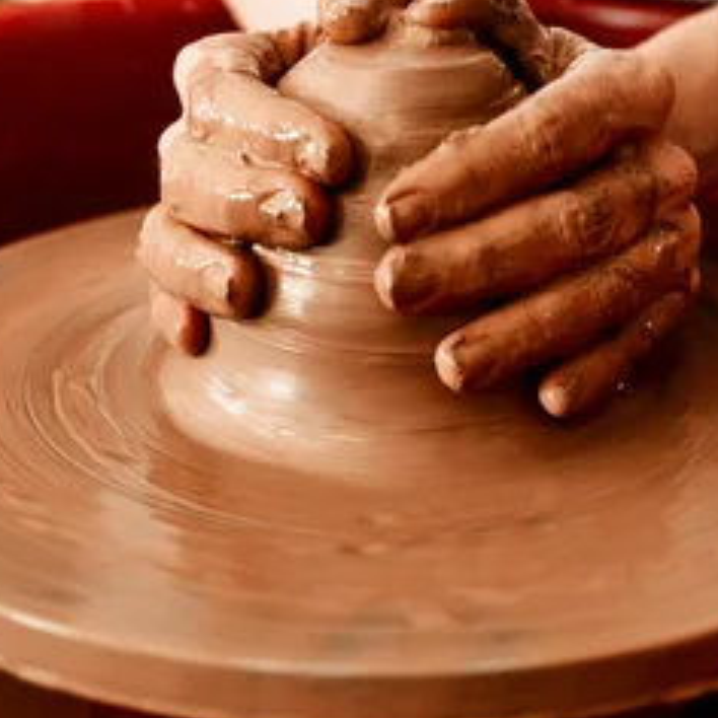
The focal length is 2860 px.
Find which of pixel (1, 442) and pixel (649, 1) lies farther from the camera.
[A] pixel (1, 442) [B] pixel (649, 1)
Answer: B
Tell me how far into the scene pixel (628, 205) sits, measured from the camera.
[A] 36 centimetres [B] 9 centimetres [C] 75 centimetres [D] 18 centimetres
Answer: C
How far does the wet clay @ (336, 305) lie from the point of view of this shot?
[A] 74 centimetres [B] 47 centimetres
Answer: A
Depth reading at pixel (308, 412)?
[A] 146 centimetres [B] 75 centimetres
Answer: B
